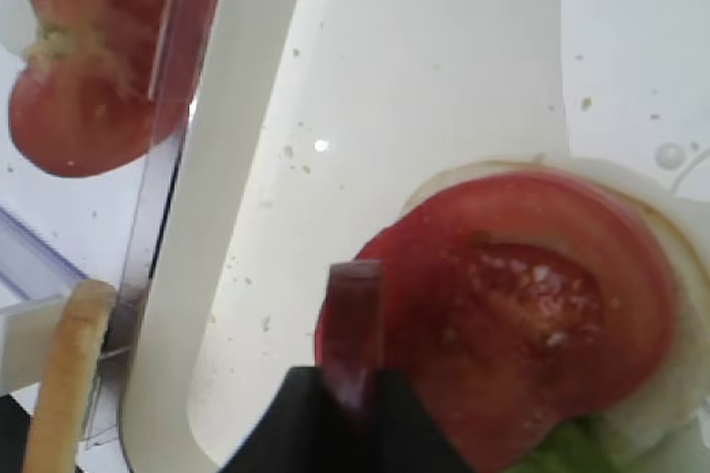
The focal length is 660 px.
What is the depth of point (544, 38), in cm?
16.5
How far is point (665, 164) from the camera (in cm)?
15.3
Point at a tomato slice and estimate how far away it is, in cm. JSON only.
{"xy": [549, 326], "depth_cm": 14.8}
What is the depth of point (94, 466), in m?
0.317
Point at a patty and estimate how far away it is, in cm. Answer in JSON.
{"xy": [353, 340], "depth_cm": 10.9}
